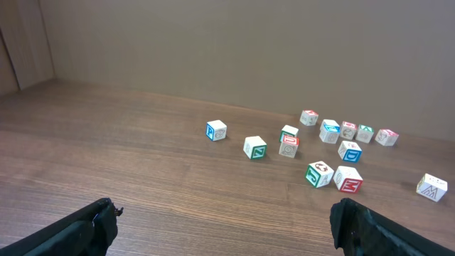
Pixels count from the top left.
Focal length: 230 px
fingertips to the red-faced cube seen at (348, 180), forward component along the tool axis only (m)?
0.23
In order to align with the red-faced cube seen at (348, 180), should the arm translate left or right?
right
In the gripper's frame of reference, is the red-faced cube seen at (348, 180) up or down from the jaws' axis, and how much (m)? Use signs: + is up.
-0.17
